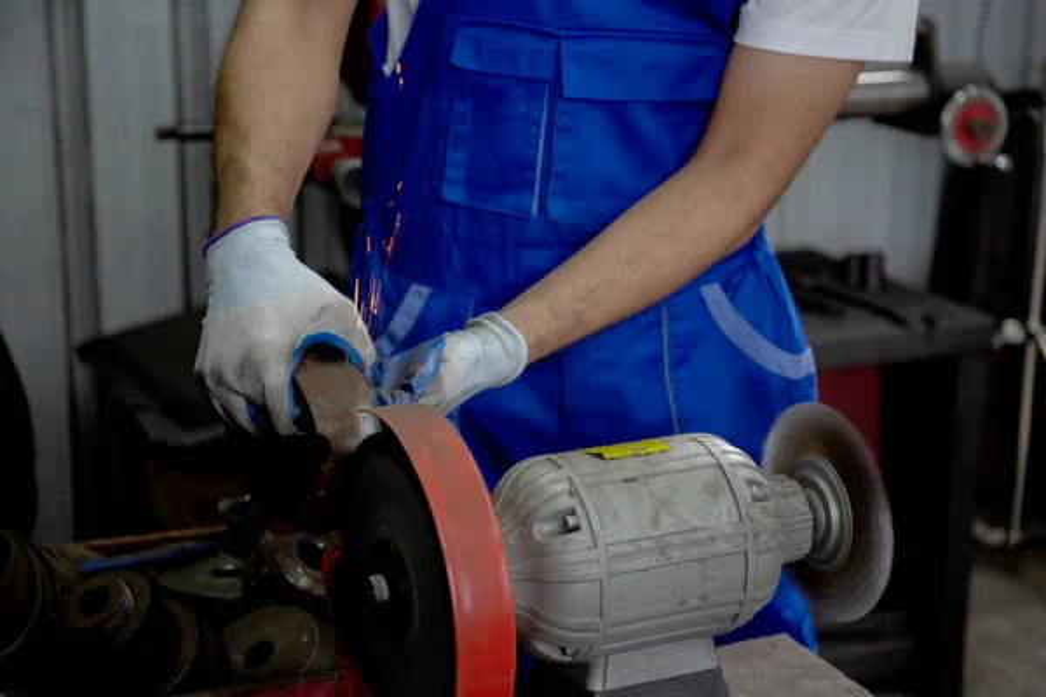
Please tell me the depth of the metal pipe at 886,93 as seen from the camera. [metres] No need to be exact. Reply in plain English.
It's roughly 2.5 m from the lens.

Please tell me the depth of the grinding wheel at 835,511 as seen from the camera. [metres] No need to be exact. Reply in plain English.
It's roughly 1.5 m from the lens.

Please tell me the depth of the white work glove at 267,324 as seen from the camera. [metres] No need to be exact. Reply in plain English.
It's roughly 1.5 m from the lens.

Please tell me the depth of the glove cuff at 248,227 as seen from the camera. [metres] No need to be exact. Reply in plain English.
It's roughly 1.6 m from the lens.

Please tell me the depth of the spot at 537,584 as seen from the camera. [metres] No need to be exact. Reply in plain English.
It's roughly 1.3 m from the lens.

